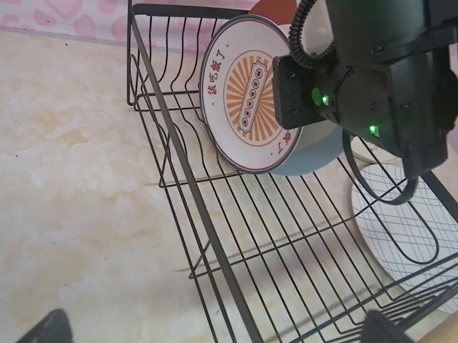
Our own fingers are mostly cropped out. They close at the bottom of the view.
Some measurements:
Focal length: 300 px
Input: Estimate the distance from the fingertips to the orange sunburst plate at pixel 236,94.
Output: The fingertips are 0.380 meters from the orange sunburst plate at pixel 236,94.
